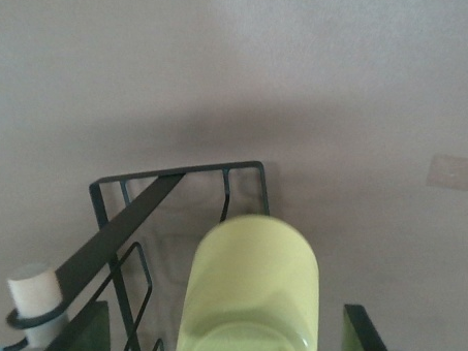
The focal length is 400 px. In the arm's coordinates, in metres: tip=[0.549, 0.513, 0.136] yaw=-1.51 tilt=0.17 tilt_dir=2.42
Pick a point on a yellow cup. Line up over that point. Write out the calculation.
Yellow cup: at (247, 341)
Spot straight below the gripper: (229, 313)
Gap right in the picture ≈ 0.009 m
Gap up in the picture ≈ -0.003 m
Picture right, in the arm's axes = (cos(yaw), sin(yaw)) = (cos(-1.51), sin(-1.51)) = (0.061, -0.998)
Picture up, in the arm's axes = (-sin(yaw), cos(yaw)) = (0.998, 0.061)
Move = gap right * picture right + gap up * picture up = 0.009 * (0.061, -0.998) + (-0.003) * (0.998, 0.061) = (-0.002, -0.009) m
Target = tip + move = (0.549, 0.513) + (-0.002, -0.009) = (0.547, 0.504) m
Distance to move = sqrt((-0.002)^2 + (-0.009)^2) = 0.009 m
Lined up before the move (within 0.02 m)? 0.009 < 0.02, so yes
